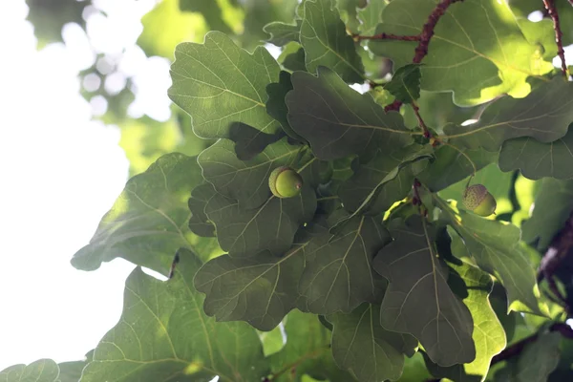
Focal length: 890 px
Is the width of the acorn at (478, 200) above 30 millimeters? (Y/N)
N
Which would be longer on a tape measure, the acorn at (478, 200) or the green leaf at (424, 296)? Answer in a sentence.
Of the two objects, the acorn at (478, 200) and the green leaf at (424, 296), the larger is the green leaf.
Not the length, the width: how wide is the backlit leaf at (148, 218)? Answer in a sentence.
To fit around the backlit leaf at (148, 218), the fingers should spread 65 millimeters.
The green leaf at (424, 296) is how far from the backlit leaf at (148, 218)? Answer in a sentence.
distance from the backlit leaf at (148, 218) to the green leaf at (424, 296) is roughly 196 millimeters
